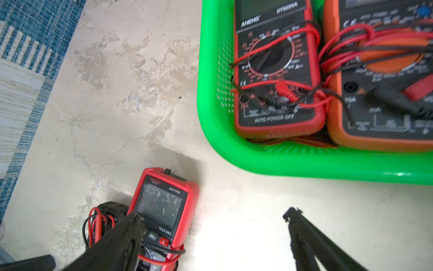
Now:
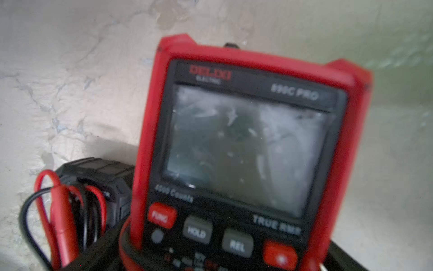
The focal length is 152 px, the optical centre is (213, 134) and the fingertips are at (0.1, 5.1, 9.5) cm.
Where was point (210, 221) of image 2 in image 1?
[147, 227]
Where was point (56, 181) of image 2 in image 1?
[98, 212]
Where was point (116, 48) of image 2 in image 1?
[130, 151]
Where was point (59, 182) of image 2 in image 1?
[99, 213]
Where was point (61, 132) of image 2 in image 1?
[98, 187]
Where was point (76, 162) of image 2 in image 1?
[104, 204]
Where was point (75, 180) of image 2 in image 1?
[103, 212]
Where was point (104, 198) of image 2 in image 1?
[114, 221]
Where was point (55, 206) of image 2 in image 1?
[96, 223]
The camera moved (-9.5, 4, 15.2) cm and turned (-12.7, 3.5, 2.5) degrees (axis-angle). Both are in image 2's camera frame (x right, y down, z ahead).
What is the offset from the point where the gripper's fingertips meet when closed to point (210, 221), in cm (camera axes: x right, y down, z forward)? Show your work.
Same point in image 1: (147, 227)
Lens distortion: small
Corrected for the turn = (147, 227) rotated by (12.7, -3.5, -2.5) degrees = (146, 190)
Disparity in x = 146 - 210 = -64 px
Pixels from centre = 146 - 213 = -67 px
Depth = (focal length × move right - pixels from centre × move ahead) / disparity = (152 × (-9.5) - (-67) × 15.2) / (-64) = (-1444 - (-1018.4)) / (-64) = -425.6 / (-64) = 6.7 cm
Right of the camera ≈ -0.1 cm
Down from the camera ≈ 3.6 cm
Offset = (right, down, depth) - fingertips = (-0.1, 3.6, 6.7) - (0.1, 5.1, 9.5) = (-0.2, -1.5, -2.8) cm
Is that point where the fingertips would close? no
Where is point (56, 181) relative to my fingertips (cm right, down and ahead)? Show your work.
Same point in image 1: (98, 212)
Lens distortion: small
Corrected for the turn = (98, 212) rotated by (12.7, -3.5, -2.5) degrees = (96, 180)
Disparity in x = 96 - 56 = 40 px
Pixels from centre = 96 - 213 = -117 px
Depth = (focal length × move right - pixels from centre × move ahead) / disparity = (152 × (-9.5) - (-117) × 15.2) / 40 = (-1444 - (-1778.4)) / 40 = 334.4 / 40 = 8.4 cm
Right of the camera = (x - centre x) × depth / focal length = (56 - 213) × 8.4 / 152 = -8.7 cm
Down from the camera = (y - centre y) × depth / focal length = (181 - 134) × 8.4 / 152 = 2.6 cm
Offset = (right, down, depth) - fingertips = (-8.7, 2.6, 8.4) - (0.1, 5.1, 9.5) = (-8.8, -2.5, -1.1) cm
Is that point where the fingertips would close? no
